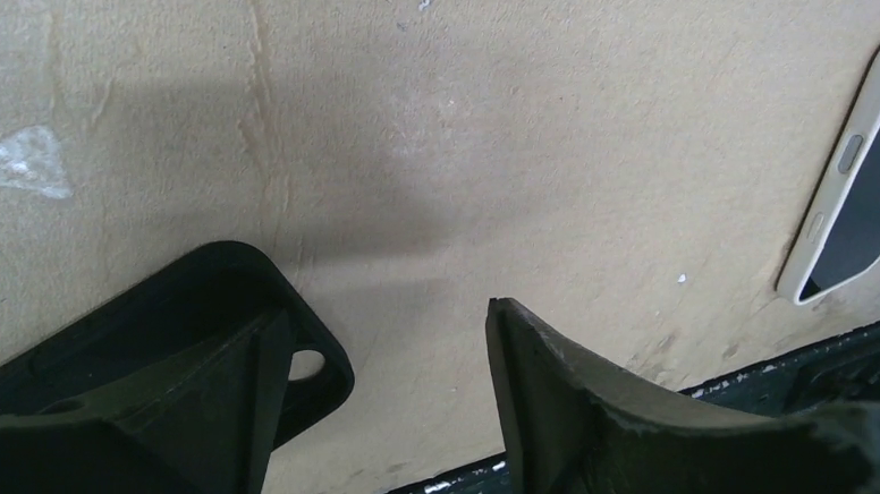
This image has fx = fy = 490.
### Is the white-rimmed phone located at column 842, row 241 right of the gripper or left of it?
right

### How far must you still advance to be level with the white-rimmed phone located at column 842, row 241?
I'd say 83 mm.

